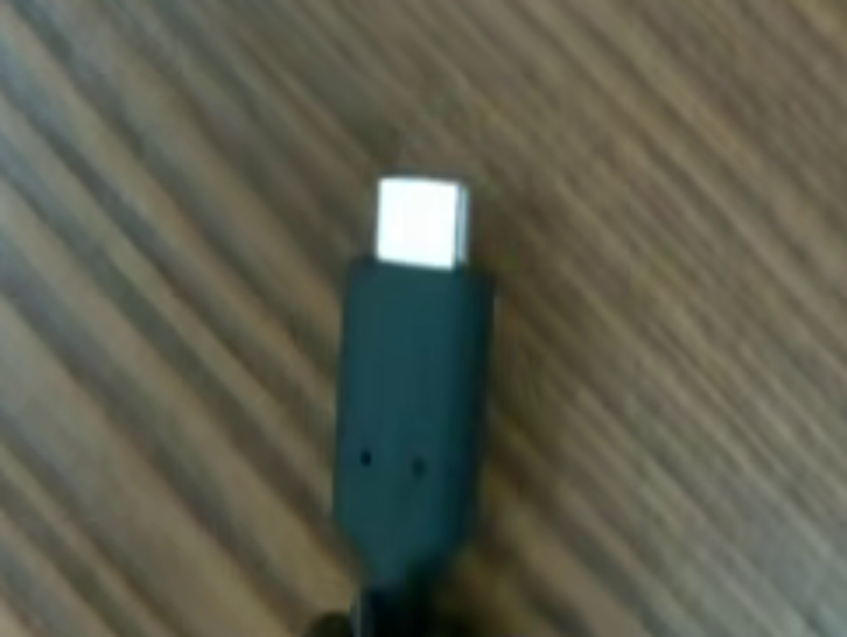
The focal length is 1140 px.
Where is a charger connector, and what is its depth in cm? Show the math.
Position in the image: (414, 414)
Opposite edges: (395, 610), (428, 181)
Span in the image = sqrt((428 - 395)^2 + (610 - 181)^2) = 430 px
Real span ≈ 3.5 cm
Depth = focal length * real span / span in the image = 1140 * 3.5 / 430 = 9.3 cm
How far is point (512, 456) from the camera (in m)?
0.097
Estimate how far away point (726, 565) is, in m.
0.096
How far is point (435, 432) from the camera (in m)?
0.090
